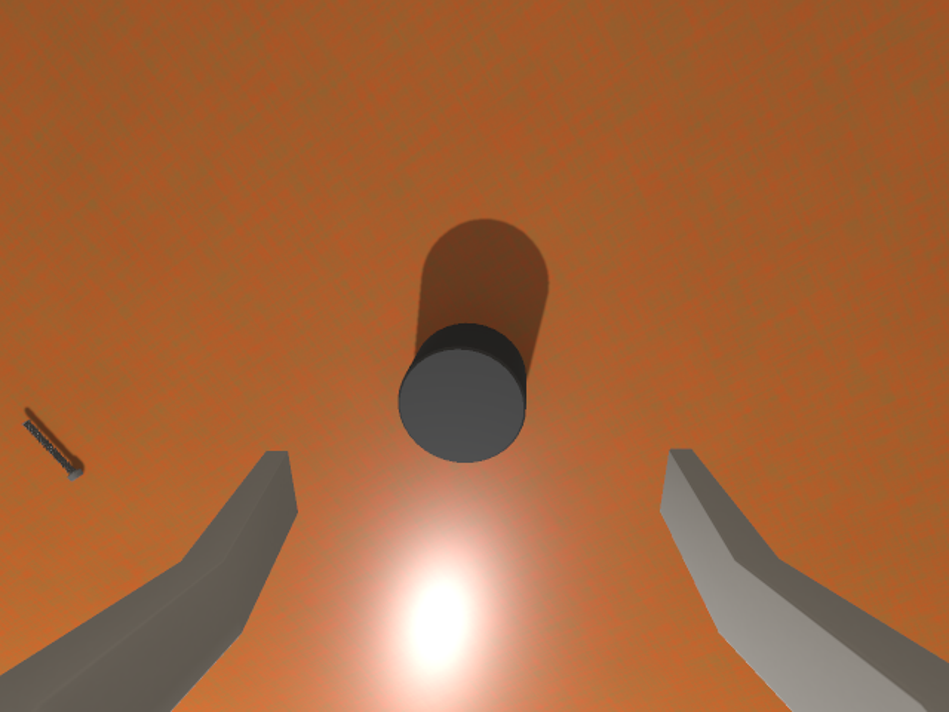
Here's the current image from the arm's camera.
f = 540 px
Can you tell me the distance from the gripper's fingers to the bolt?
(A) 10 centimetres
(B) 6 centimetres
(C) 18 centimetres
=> C
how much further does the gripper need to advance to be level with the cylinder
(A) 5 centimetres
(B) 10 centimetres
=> A
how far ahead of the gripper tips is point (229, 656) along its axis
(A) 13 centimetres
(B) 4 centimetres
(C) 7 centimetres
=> C
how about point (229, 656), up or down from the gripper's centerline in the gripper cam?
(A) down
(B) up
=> A
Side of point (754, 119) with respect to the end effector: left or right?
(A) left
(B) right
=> B
